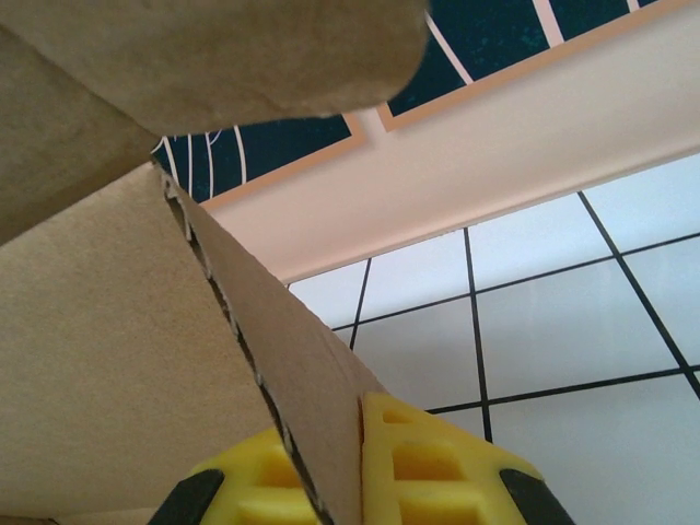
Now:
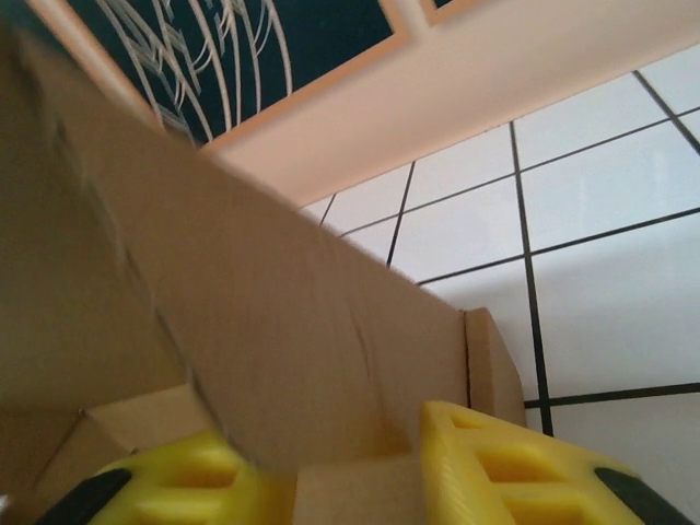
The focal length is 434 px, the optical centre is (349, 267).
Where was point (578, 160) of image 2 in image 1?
[529, 287]
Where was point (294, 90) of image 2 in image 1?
[250, 179]
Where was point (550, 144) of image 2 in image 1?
[503, 263]
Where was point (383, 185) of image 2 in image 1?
[338, 282]
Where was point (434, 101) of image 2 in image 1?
[390, 198]
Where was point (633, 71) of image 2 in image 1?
[578, 192]
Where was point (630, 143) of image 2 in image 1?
[578, 277]
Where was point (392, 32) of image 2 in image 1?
[349, 134]
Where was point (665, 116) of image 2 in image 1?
[608, 251]
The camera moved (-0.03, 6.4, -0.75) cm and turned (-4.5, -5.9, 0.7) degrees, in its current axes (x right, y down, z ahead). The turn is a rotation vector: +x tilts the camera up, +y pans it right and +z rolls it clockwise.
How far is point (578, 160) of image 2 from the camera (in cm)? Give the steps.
Match in image 1: (529, 287)
Lens distortion: small
With the camera's turn undone = (529, 287) rotated by (4.5, 5.9, -0.7) degrees = (584, 250)
Disparity in y = 250 − 160 = 90 px
Pixels from centre = 250 − 267 = -17 px
Depth = (focal length × move down − pixels from centre × move ahead) ÷ disparity = (434 × 6.4 − (-17) × (-0.75)) ÷ 90 = (2777.6 − 12.75) ÷ 90 = 2764.85 ÷ 90 = 30.7 cm
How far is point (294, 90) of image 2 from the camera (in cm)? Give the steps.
Match in image 1: (250, 179)
Lens distortion: small
With the camera's turn undone = (250, 179) rotated by (4.5, 5.9, -0.7) degrees = (293, 146)
Disparity in y = 146 − 90 = 56 px
Pixels from centre = 146 − 267 = -121 px
Depth = (focal length × move down − pixels from centre × move ahead) ÷ disparity = (434 × 6.4 − (-121) × (-0.75)) ÷ 56 = (2777.6 − 90.75) ÷ 56 = 2686.85 ÷ 56 = 48.0 cm
